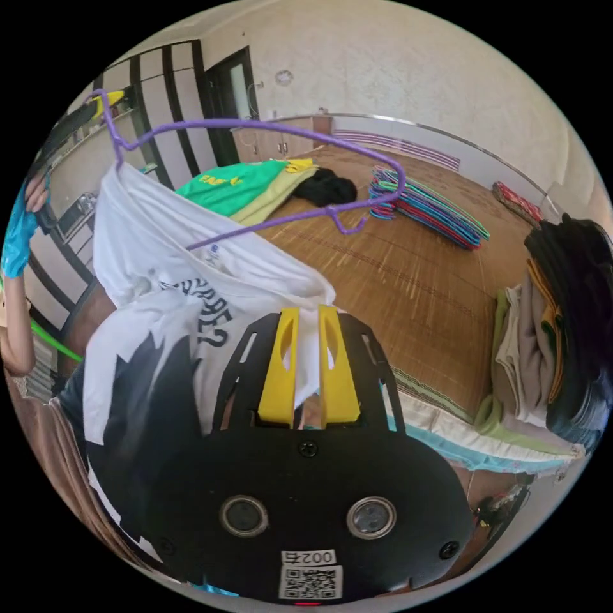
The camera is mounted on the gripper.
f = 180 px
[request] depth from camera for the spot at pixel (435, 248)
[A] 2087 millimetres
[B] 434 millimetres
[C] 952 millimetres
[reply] B
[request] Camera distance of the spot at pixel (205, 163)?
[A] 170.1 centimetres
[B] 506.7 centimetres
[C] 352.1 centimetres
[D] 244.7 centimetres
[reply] D
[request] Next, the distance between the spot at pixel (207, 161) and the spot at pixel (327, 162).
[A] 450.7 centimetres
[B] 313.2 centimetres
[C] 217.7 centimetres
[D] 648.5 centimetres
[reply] B
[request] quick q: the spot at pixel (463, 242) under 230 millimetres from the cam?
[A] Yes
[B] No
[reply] B
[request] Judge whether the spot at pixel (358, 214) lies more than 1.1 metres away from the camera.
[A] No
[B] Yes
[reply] A
